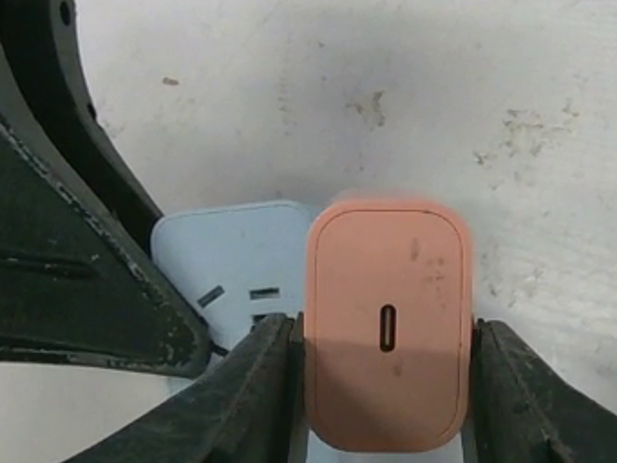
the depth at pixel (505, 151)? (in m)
0.263 m.

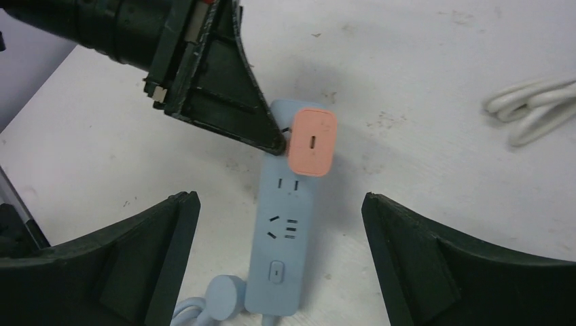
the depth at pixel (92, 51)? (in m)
0.535 m.

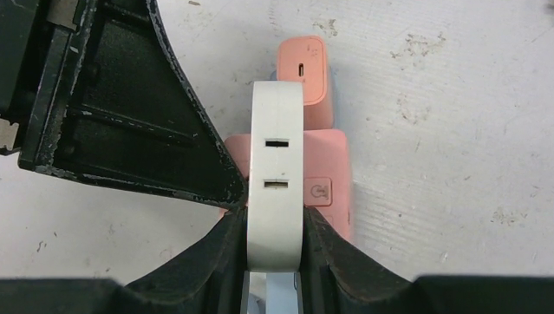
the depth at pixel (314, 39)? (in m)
0.210 m.

